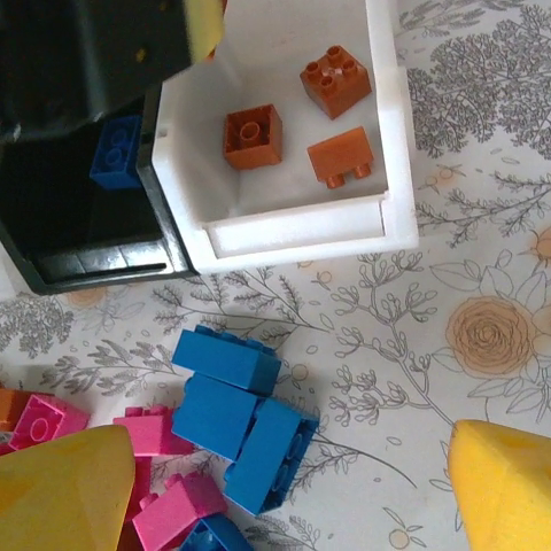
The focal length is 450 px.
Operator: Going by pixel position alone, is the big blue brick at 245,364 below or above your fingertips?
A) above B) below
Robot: A) above
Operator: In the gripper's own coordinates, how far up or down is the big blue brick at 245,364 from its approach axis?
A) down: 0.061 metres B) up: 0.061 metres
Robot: A) down: 0.061 metres
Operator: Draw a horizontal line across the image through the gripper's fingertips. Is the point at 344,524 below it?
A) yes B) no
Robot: A) yes
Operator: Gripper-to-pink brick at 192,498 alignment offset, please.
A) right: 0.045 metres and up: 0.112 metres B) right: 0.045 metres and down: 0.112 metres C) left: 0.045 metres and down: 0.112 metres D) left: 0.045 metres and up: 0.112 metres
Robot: C) left: 0.045 metres and down: 0.112 metres
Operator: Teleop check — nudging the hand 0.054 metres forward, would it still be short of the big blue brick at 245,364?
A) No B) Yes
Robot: B) Yes
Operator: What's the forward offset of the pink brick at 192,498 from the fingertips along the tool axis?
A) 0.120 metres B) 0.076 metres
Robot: B) 0.076 metres
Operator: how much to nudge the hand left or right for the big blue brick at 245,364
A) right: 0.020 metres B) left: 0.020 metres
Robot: B) left: 0.020 metres
